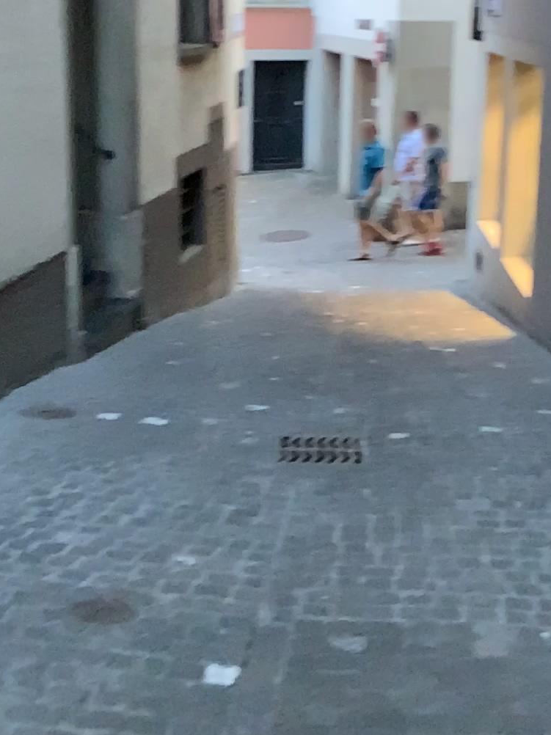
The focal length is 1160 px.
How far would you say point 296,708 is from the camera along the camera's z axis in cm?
288

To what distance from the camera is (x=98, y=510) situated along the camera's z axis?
4.22 m

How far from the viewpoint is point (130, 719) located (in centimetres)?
280

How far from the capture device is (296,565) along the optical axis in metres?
3.81

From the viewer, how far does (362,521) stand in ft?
13.9

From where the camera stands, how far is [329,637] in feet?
10.8

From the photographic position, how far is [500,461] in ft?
16.4

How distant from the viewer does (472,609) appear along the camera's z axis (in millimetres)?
3465
